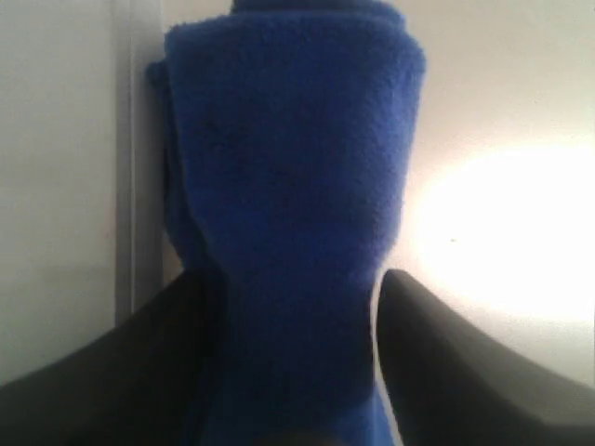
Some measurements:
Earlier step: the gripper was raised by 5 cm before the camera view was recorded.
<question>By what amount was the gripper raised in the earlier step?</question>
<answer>By 5 cm</answer>
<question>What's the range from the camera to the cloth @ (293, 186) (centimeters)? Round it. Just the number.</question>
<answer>10</answer>
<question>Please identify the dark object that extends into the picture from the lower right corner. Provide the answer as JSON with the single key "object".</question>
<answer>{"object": "gripper finger"}</answer>
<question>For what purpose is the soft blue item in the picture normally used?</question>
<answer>Wiping or drying</answer>
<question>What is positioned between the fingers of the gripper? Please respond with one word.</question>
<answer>Cloth</answer>
